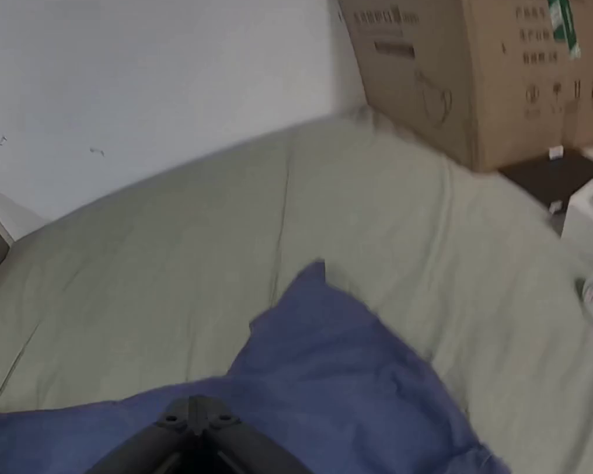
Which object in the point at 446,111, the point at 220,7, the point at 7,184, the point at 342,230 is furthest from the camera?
the point at 7,184

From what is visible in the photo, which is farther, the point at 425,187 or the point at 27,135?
the point at 27,135

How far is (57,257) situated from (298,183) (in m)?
0.69

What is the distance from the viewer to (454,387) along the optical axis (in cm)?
29.6

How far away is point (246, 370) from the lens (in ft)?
1.12

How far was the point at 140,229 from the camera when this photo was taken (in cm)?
73.3

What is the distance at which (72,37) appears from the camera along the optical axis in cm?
75.8

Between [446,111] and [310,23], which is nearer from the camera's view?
[446,111]

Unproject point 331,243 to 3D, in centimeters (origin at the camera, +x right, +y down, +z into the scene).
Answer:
(5.5, 0.9, 52.1)

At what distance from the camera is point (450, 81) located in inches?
22.37

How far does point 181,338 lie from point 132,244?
358mm

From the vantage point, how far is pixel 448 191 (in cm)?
56.6

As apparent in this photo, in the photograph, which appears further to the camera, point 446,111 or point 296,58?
point 296,58

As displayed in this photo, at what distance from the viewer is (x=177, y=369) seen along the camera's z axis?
37.6 cm

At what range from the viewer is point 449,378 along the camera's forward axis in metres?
0.30

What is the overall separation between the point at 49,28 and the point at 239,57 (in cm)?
63.1

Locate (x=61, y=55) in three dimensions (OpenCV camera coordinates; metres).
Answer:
(-0.698, -0.619, 0.777)

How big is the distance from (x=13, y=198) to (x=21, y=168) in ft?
0.49

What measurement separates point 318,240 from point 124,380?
0.36m

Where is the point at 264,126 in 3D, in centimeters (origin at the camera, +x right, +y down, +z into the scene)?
(-9.4, -36.8, 107.2)

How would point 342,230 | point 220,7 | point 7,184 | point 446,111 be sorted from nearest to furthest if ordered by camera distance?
1. point 342,230
2. point 446,111
3. point 220,7
4. point 7,184

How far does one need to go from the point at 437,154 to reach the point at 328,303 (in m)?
0.47

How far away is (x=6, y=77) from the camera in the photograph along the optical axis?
743 mm
